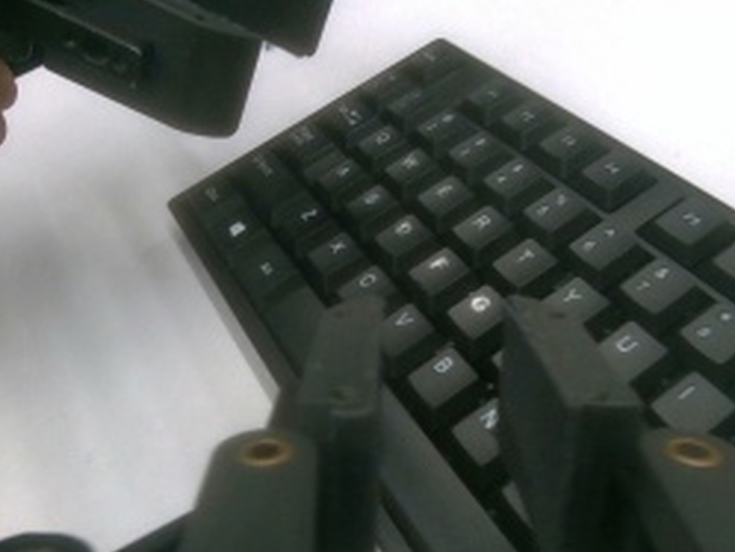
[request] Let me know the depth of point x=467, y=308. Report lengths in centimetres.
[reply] 17.0 centimetres
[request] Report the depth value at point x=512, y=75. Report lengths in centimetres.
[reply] 26.8 centimetres
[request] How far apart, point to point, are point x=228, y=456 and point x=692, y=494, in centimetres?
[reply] 4.7 centimetres
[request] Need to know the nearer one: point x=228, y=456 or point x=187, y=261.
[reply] point x=228, y=456
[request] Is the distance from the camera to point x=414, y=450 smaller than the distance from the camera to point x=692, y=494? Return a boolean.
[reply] false
